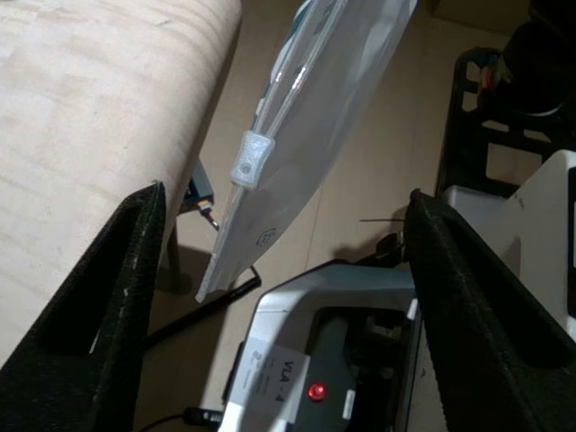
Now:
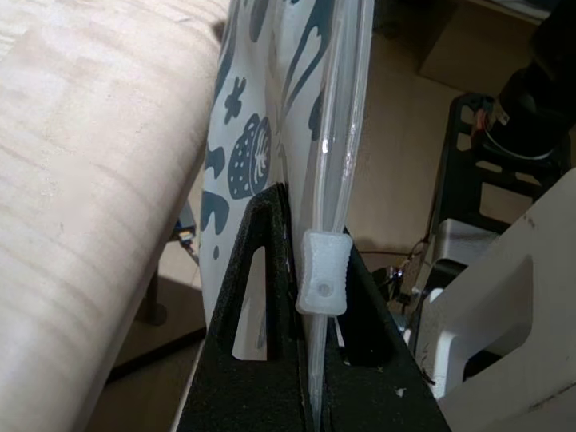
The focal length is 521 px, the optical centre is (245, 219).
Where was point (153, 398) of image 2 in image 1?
[185, 364]
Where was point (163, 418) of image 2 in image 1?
[193, 384]
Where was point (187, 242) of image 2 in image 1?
[206, 211]
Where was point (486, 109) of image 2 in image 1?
[492, 66]
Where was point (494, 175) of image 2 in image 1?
[501, 134]
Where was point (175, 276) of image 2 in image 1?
[196, 245]
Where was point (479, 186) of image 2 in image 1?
[485, 147]
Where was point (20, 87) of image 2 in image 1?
[10, 112]
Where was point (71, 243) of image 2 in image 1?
[69, 265]
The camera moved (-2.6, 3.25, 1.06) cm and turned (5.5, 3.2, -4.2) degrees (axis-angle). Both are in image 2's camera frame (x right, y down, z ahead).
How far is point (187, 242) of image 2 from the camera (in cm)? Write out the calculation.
Same point in image 1: (206, 211)
Lens distortion: small
Corrected for the turn = (206, 211) rotated by (-5.5, -3.2, 4.2) degrees = (175, 257)
Shift in y = 257 - 242 = 15 px
Pixels from centre = 257 - 219 = 38 px
Depth = (focal length * move down - pixels from centre * move ahead) / shift = (521 * 3.25 - 38 * 1.06) / 15 = (1693.25 - 40.28) / 15 = 1652.97 / 15 = 110.2 cm
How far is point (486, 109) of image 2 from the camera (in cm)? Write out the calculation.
Same point in image 1: (492, 66)
Lens distortion: small
Corrected for the turn = (492, 66) rotated by (-5.5, -3.2, 4.2) degrees = (461, 138)
Shift in y = 138 - 109 = 29 px
Pixels from centre = 138 - 219 = -81 px
Depth = (focal length * move down - pixels from centre * move ahead) / shift = (521 * 3.25 - (-81) * 1.06) / 29 = (1693.25 - (-85.86)) / 29 = 1779.11 / 29 = 61.3 cm
